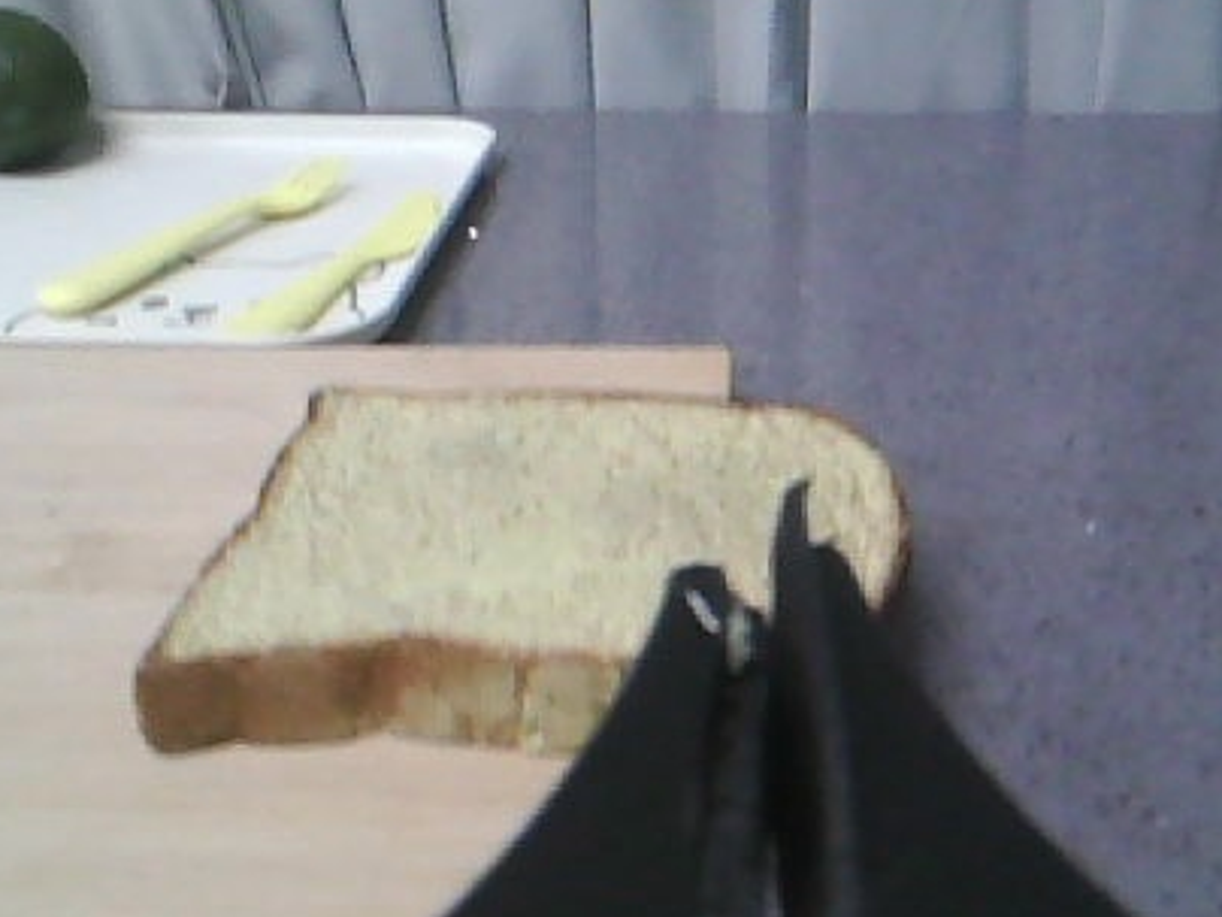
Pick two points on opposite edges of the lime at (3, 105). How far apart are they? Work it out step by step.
Real size ≈ 6.9 cm
Opposite edges: (3, 10), (3, 167)
Apparent size = 167 - 10 = 157 px
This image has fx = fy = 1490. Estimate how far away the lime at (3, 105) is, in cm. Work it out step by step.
Distance from the camera = focal length * real size / apparent size = 1490 * 6.9 / 157 = 65.5 cm
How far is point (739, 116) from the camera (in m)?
0.777
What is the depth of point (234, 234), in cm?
57.9
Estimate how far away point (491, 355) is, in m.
0.439
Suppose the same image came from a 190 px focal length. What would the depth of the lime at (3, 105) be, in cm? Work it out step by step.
Distance from the camera = focal length * real size / apparent size = 190 * 6.9 / 157 = 8.4 cm
